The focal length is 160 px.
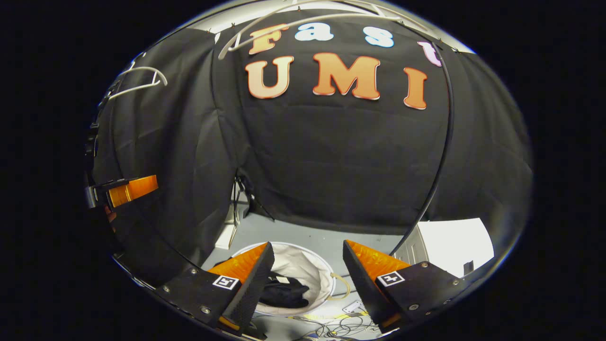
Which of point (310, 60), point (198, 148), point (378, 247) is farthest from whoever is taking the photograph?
point (378, 247)

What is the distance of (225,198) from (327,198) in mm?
879

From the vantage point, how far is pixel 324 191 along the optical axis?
3.645ft

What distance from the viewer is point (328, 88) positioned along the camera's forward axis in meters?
0.713

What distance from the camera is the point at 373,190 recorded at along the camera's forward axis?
3.309 ft

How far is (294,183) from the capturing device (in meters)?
1.128

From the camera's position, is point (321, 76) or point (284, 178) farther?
point (284, 178)

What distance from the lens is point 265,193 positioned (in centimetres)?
127.1

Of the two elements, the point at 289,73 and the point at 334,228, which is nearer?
the point at 289,73

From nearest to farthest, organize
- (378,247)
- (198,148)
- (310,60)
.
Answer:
(310,60) < (198,148) < (378,247)

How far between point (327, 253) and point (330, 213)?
39.9 cm

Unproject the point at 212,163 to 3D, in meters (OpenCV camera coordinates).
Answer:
(-0.692, -0.094, 1.003)

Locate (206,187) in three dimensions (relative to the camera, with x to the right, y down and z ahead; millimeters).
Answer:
(-783, 126, 1039)

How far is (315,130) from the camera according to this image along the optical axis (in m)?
0.872

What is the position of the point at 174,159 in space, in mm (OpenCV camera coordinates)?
(-886, -114, 752)

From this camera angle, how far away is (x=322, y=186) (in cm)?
108.5

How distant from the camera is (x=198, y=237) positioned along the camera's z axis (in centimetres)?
96.2

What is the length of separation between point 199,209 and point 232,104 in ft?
3.186

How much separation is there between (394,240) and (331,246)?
2.143ft

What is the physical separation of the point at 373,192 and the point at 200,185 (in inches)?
52.67

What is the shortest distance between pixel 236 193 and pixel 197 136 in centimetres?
74.4

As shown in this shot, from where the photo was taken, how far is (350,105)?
0.747 m

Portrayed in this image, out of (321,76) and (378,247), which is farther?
(378,247)
